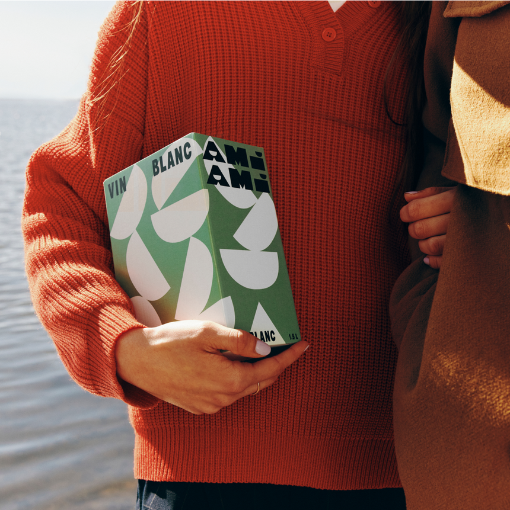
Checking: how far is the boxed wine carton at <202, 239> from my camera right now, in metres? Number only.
0.652
